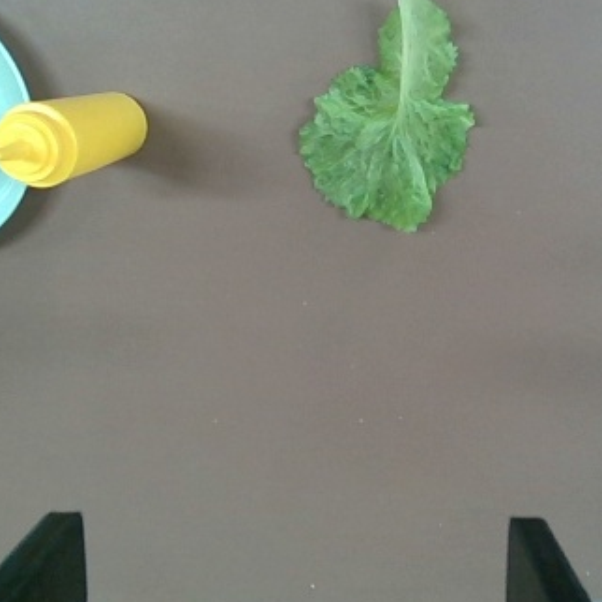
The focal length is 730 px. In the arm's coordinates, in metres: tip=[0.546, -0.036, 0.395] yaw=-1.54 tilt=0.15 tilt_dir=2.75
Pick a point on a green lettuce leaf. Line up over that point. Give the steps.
Green lettuce leaf: at (386, 139)
Where the gripper would land: (362, 220)
Error right in the picture ≈ 0.018 m
Error up in the picture ≈ 0.061 m
Picture right, in the arm's axes = (cos(yaw), sin(yaw)) = (cos(-1.54), sin(-1.54)) = (0.031, -1.000)
Picture up, in the arm's axes = (-sin(yaw), cos(yaw)) = (1.000, 0.031)
Move = error right × picture right + error up × picture up = 0.018 × (0.031, -1.000) + 0.061 × (1.000, 0.031) = (0.062, -0.016) m
Target = tip + move = (0.546, -0.036) + (0.062, -0.016) = (0.608, -0.052) m
Length of the move = √(0.062² + (-0.016)²) = 0.064 m
Lined up already (within 0.02 m)? 0.064 ≥ 0.02, so no
